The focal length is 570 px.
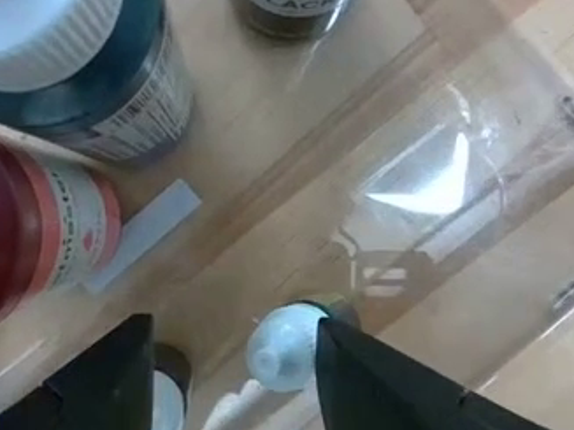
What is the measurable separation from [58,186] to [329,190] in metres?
0.080

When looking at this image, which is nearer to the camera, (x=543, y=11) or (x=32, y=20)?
(x=32, y=20)

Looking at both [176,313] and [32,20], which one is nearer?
[32,20]

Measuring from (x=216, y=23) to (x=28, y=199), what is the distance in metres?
0.090

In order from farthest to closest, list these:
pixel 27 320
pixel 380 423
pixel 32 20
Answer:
pixel 27 320
pixel 380 423
pixel 32 20

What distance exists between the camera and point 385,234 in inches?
6.29

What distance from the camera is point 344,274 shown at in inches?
6.25

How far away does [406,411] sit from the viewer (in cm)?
7.4

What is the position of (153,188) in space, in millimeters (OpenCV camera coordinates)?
(-37, -7, 153)

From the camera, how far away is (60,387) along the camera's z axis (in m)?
0.069

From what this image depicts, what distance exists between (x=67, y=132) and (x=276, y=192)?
80 millimetres

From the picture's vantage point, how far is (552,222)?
0.164m

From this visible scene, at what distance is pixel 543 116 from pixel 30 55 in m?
0.140

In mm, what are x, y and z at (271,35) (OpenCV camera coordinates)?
(-5, -47, 155)

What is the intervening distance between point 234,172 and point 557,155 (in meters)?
0.085

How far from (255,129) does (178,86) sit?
0.039m

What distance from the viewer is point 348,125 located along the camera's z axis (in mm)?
159

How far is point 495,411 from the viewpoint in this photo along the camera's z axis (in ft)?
0.242

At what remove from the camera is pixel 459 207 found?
0.162 m

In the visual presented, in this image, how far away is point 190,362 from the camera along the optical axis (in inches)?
6.09

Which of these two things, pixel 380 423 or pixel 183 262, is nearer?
pixel 380 423

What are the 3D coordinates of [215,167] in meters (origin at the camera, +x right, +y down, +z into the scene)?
(-0.020, -0.013, 0.155)

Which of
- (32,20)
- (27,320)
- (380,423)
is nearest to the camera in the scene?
(32,20)
